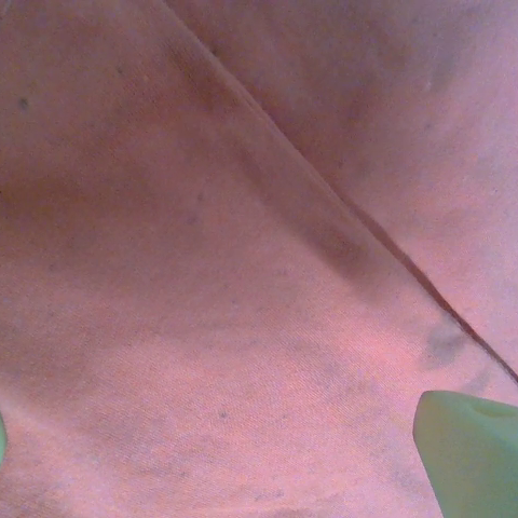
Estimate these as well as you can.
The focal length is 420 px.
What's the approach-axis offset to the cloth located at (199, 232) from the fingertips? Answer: Approximately 26 millimetres.
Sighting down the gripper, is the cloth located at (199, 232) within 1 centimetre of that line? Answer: No.
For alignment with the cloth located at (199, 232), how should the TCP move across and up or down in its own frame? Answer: 1 millimetre to the left / 33 millimetres up.
